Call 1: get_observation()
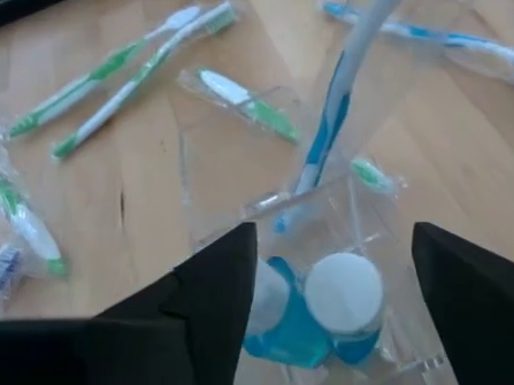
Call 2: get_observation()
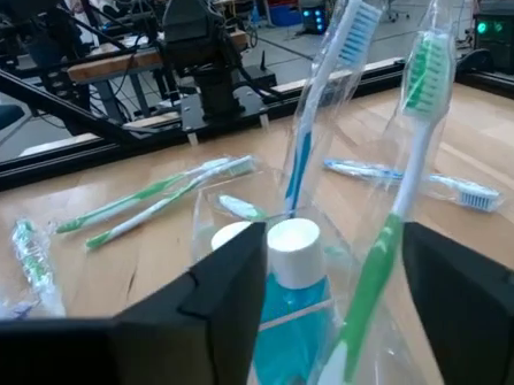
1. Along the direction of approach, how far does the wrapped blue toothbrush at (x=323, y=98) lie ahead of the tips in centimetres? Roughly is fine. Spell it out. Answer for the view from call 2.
nine centimetres
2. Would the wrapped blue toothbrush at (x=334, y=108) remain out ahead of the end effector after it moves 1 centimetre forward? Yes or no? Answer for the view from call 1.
yes
